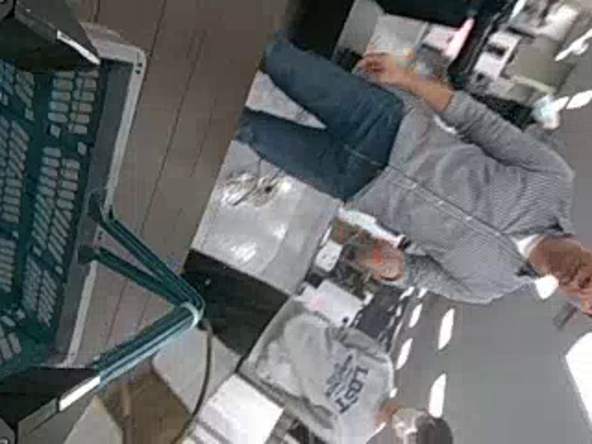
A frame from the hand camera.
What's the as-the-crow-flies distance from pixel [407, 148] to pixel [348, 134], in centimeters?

About 17.8 centimeters, straight-line.

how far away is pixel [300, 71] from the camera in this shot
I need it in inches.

Pixel [300, 71] sits about 47.0 inches away.

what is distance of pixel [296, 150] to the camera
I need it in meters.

That's 1.237 meters.

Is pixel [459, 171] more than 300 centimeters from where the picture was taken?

No

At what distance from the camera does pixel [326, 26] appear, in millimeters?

2070 millimeters or so.

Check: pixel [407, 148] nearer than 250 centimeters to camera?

Yes

